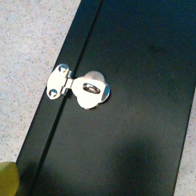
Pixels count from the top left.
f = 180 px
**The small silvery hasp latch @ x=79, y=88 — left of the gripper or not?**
yes

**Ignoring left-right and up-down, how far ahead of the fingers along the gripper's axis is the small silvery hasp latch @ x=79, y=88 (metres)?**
0.031

